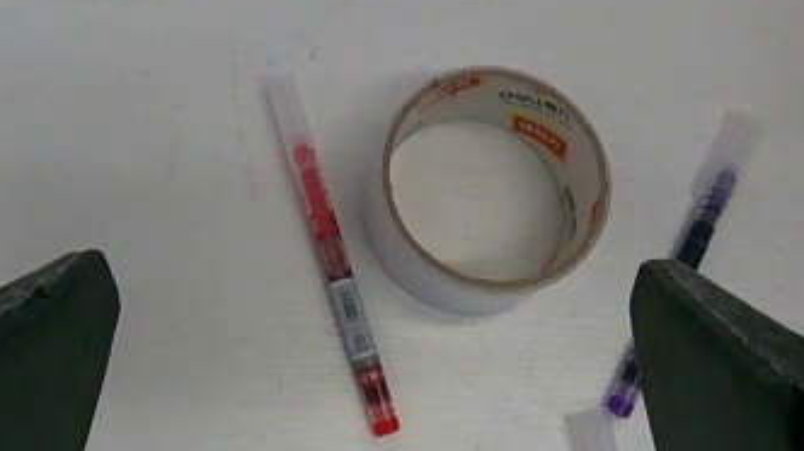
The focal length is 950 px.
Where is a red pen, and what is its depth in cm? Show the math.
Position in the image: (349, 309)
Endpoints: (277, 77), (387, 434)
Apparent size = √((387 - 277)² + (434 - 77)²) = 374 px
Physical size ≈ 14.5 cm
Depth = focal length · physical size / apparent size = 950 · 14.5 / 374 = 36.8 cm
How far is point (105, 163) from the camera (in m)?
0.361
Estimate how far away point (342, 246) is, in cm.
35.6
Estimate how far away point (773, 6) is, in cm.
42.8
